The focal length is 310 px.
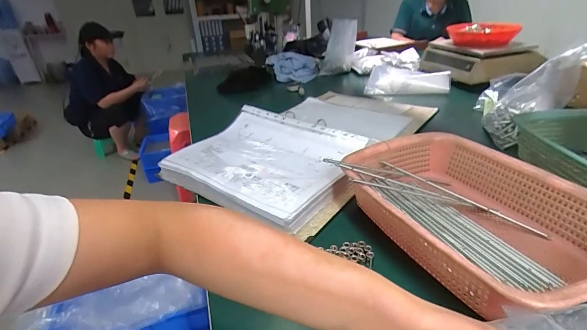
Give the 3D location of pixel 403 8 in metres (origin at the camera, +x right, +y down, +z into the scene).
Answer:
(0.610, -0.867, 1.711)

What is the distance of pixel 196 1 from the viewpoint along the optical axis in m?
2.239

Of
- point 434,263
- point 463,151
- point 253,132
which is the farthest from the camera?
point 253,132

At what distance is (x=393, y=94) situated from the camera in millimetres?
955

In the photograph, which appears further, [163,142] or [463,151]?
[163,142]

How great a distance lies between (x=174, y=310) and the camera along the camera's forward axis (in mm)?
784

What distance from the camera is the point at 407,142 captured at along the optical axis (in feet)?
1.630

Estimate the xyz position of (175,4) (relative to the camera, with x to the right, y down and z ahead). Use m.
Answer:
(-0.812, -1.105, 2.111)

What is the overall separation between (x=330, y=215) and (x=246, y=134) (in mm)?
281

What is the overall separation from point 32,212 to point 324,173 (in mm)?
387

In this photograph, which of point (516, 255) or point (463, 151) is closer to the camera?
point (516, 255)

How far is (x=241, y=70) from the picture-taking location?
1.080m

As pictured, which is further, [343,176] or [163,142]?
[163,142]

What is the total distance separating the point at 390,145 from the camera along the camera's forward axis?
491mm

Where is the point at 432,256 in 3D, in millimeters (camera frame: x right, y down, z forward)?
(148, 97, 329)

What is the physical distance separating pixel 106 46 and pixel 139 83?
0.218 m

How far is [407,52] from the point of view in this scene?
3.734 ft

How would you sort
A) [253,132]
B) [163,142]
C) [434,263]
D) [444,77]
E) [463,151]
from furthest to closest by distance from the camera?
1. [163,142]
2. [444,77]
3. [253,132]
4. [463,151]
5. [434,263]

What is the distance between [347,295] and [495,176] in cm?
35.3

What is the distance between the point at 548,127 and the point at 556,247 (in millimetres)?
279

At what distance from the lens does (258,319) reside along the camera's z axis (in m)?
0.308

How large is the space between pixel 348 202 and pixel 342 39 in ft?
3.117

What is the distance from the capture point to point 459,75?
93.5 cm
